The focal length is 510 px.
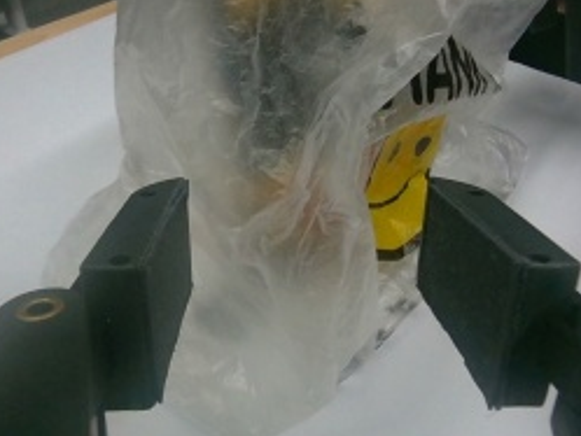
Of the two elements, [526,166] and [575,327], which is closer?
[575,327]

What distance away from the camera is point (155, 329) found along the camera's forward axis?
83mm

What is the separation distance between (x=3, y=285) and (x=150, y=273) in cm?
21.1

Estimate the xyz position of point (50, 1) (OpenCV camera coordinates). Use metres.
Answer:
(-0.916, -0.827, 1.919)

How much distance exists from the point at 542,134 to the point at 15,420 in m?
0.420

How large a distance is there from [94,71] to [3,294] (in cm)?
22.3

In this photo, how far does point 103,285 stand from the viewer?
0.078 meters

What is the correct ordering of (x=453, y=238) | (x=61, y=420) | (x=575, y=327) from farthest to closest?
(x=453, y=238) → (x=575, y=327) → (x=61, y=420)

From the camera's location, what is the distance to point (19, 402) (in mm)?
56

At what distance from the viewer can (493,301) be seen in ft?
0.278

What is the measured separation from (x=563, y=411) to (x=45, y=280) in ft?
0.790

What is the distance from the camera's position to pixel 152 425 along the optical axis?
0.687 ft

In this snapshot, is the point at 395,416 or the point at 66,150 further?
the point at 66,150

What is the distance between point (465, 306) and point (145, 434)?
16.4 cm

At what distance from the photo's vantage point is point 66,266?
0.822 feet

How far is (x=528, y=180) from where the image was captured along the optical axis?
0.355 metres

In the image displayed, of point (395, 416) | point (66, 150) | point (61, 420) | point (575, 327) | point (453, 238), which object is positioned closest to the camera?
point (61, 420)

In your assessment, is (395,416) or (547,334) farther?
(395,416)

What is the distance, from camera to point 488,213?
94 millimetres

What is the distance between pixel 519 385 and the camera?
0.276ft

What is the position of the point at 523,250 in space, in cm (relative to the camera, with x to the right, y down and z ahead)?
(3.7, 0.5, 8.2)

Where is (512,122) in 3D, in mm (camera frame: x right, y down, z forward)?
(175, -75, 406)
